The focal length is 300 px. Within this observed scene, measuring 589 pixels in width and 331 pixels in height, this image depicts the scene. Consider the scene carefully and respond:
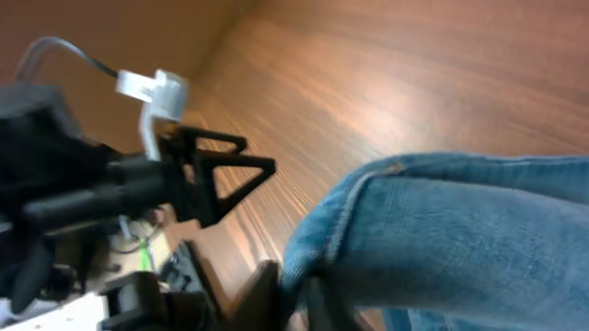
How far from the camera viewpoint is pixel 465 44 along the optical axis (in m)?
0.39

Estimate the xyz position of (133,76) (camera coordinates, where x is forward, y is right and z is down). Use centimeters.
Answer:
(24.5, -13.1, -7.3)

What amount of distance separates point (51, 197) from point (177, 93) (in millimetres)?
130

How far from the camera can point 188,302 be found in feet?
1.42

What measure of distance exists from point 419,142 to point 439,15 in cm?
20.1

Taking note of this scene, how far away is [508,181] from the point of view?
29.0 centimetres

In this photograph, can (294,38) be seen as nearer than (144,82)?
No

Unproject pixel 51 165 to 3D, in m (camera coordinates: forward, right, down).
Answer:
(0.224, -0.182, 0.001)

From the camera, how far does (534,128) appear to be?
31.4cm

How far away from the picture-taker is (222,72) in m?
0.73

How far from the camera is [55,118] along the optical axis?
215mm

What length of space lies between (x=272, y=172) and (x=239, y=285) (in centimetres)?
27.3

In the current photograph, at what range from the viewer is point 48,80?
68.0cm

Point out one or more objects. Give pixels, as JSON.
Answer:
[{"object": "jeans", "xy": [451, 231]}]

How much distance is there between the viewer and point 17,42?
2.009 ft

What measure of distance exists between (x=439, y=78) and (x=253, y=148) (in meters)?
0.33

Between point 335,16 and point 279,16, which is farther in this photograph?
point 279,16

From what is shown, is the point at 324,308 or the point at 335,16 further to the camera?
the point at 335,16
